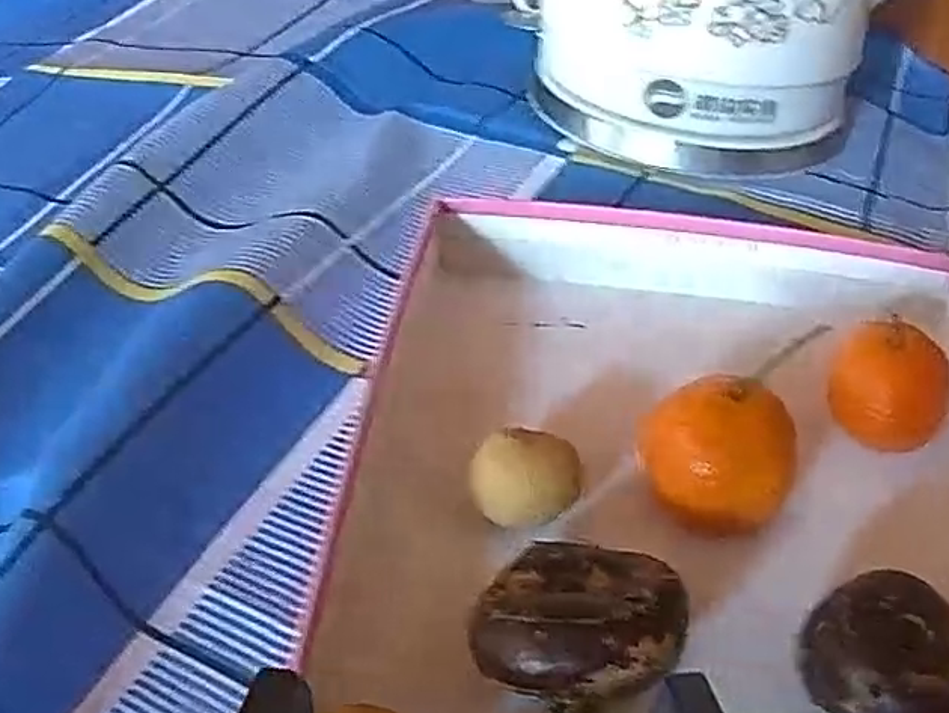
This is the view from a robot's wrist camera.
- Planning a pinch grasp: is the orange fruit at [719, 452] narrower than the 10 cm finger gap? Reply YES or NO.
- YES
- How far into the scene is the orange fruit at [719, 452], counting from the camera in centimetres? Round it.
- I'd estimate 22 cm.
